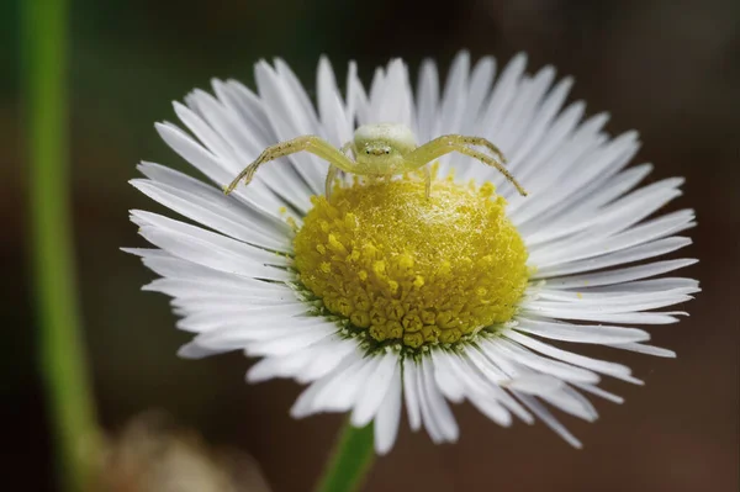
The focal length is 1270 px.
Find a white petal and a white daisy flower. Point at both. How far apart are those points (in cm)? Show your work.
White petal: at (614, 258), depth ~ 4.1 cm
White daisy flower: at (415, 250), depth ~ 3.8 cm
Gap in the image plane ~ 0.7 cm
Depth gap = 4.1 - 3.8 = 0.3 cm
Straight-line distance = sqrt(gap in the image plane**2 + depth gap**2) = sqrt(0.7**2 + 0.3**2) = 0.8 cm
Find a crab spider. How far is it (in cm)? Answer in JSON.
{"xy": [381, 153], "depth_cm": 4.0}
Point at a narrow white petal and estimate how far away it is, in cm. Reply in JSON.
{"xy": [600, 306], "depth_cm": 3.9}
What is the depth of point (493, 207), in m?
0.041
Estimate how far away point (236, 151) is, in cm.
4.2
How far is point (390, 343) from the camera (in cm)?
3.7
